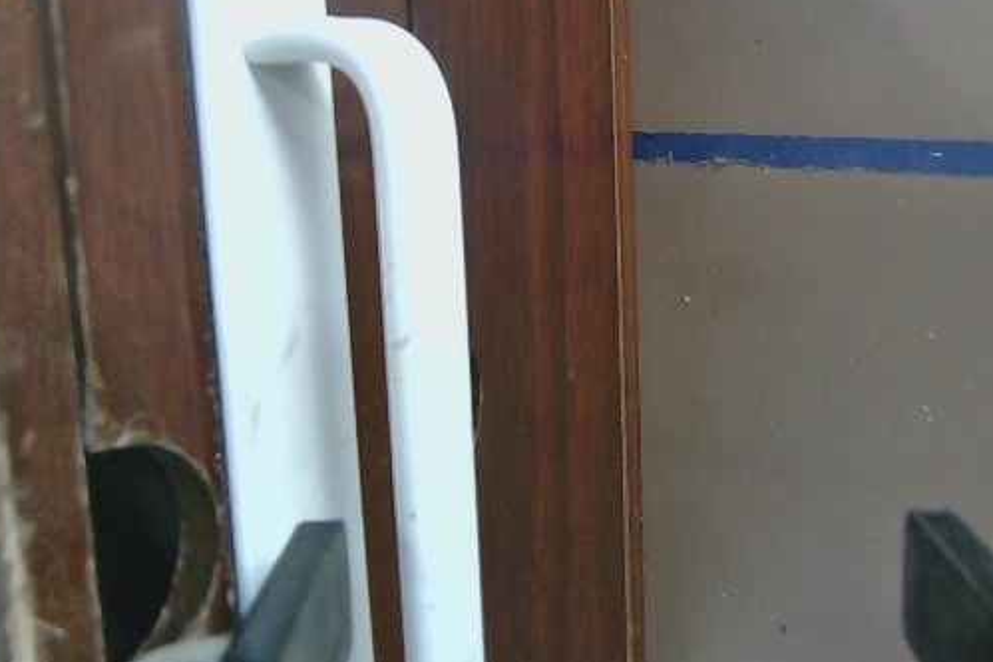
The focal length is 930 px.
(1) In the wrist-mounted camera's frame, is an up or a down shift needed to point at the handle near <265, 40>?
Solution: up
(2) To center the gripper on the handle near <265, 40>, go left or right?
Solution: left
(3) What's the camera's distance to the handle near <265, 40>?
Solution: 14.3 centimeters
